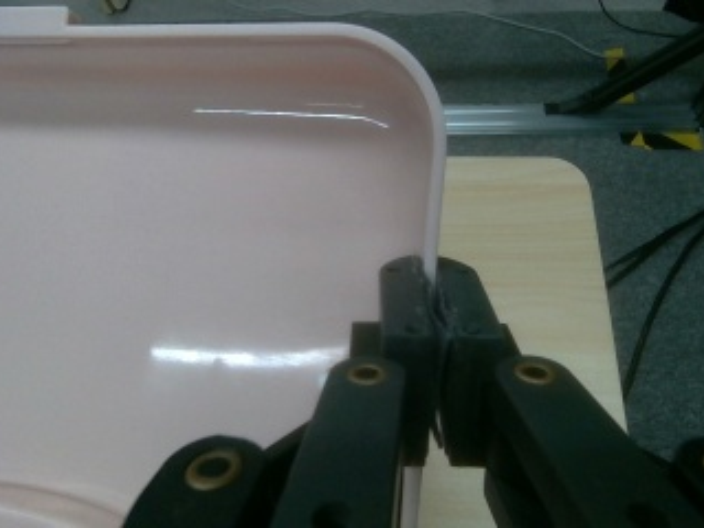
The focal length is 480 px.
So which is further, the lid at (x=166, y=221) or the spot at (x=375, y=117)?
the lid at (x=166, y=221)
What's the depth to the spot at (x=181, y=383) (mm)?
173 millimetres
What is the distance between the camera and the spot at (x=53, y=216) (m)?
0.190 metres
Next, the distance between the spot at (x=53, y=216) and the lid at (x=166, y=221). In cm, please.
4.7 centimetres
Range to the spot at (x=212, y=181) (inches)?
6.9 inches
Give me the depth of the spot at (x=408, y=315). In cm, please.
8.4 centimetres
